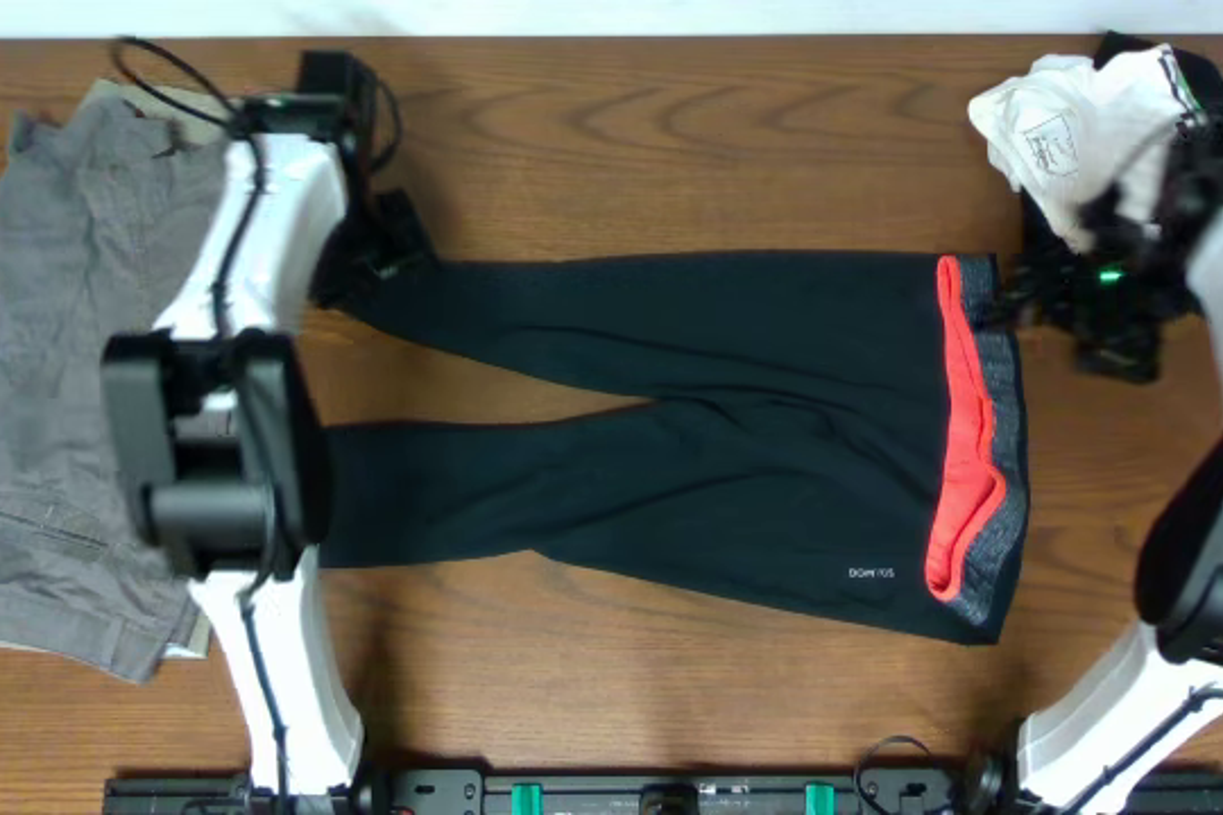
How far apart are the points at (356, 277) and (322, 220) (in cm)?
18.3
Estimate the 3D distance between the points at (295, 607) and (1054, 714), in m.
0.48
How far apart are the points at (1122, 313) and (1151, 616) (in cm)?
29.2
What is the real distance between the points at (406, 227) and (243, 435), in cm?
35.5
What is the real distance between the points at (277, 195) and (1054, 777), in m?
0.59
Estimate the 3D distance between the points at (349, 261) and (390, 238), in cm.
4.1
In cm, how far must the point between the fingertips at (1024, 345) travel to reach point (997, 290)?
7.0
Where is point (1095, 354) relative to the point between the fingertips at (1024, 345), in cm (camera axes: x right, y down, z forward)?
1.6, 1.2, -9.2
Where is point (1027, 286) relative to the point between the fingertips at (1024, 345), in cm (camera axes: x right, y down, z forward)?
-3.1, -4.0, -8.1
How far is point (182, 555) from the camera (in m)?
0.55
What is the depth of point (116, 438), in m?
0.52
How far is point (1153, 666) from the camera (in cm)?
54.1
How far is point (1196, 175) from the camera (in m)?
0.64
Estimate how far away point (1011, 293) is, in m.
0.79
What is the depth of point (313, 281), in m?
0.82
